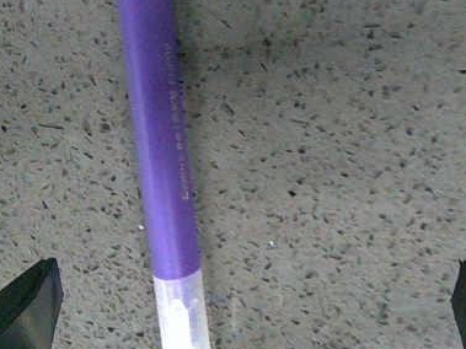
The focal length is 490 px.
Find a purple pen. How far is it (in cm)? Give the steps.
Pixel: (146, 16)
Endpoints: (139, 167), (188, 161)
Size in pixels = √((188 − 139)² + (167 − 161)²) = 49 px
Actual size ≈ 1.4 cm
Depth = focal length × actual size ÷ size in pixels = 490 × 1.4 ÷ 49 = 14.0 cm
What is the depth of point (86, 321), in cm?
16.3
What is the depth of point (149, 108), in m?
0.141
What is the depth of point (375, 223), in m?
0.150
